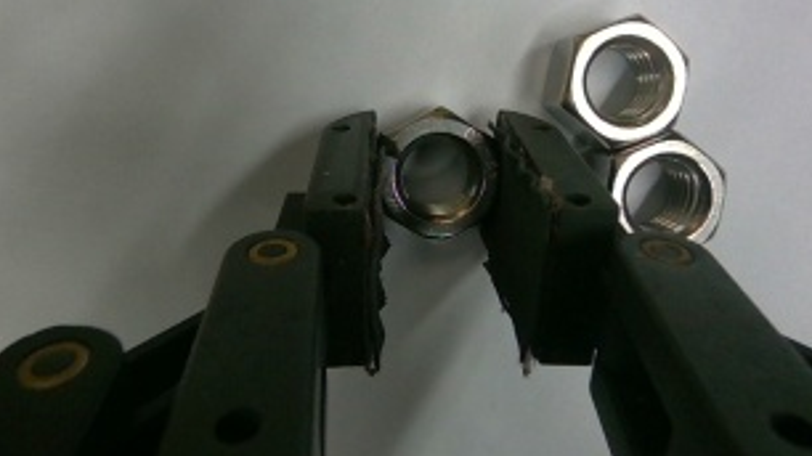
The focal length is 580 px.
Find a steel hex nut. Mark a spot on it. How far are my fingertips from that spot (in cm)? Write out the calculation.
Where the fingertips would meet: pixel (431, 181), depth ≈ 11.4 cm
Steel hex nut: pixel (670, 178), depth ≈ 10.7 cm
Forward = object depth - fingertip depth = 10.7 - 11.4 = -0.7 cm
Right of the fingertips ≈ 4.4 cm
Down from the fingertips ≈ -0.1 cm
Straight-line distance = √(forward² + right² + down²) = √((-0.7)² + 4.4² + (-0.1)²) = 4.5 cm
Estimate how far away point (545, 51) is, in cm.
10.9
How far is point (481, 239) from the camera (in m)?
0.11
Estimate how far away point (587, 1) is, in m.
0.11
